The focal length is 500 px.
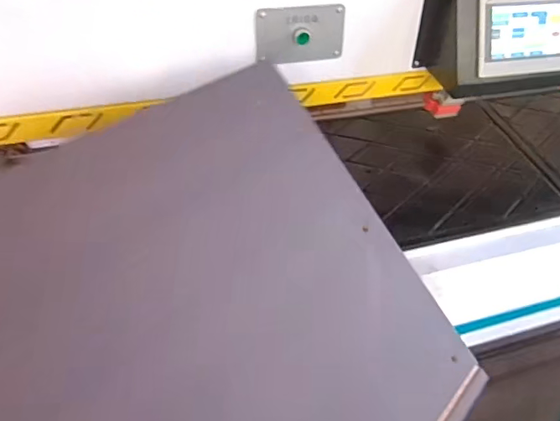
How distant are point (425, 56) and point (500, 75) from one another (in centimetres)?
13.8

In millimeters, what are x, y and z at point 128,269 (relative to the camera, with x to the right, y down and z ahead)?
(-171, 65, 616)

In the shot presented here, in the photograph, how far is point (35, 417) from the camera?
543mm

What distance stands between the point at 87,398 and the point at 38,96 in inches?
19.70

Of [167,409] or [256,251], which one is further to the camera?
[256,251]

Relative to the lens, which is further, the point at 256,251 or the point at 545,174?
the point at 545,174

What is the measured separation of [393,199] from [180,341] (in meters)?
0.600

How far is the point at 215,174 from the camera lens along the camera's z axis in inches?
26.02

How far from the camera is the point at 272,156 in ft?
2.241

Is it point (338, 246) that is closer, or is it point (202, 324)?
point (202, 324)

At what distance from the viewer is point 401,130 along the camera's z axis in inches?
51.28

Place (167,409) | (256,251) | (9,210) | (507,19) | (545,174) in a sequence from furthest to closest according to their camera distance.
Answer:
(545,174) → (507,19) → (256,251) → (167,409) → (9,210)

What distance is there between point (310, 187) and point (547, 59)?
1.713ft

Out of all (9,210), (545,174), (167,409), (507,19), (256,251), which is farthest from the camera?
(545,174)

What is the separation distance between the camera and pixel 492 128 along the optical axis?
1250mm

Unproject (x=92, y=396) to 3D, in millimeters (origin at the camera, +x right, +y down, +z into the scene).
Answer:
(-191, 190, 576)

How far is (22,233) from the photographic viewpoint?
553 millimetres

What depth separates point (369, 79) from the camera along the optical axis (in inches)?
35.90

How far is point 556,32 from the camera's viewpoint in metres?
0.811

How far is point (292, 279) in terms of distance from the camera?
0.668 m

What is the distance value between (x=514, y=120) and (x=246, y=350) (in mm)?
1012

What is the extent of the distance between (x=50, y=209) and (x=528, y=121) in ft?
3.864

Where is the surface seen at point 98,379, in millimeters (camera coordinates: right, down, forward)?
(-188, 175, 582)
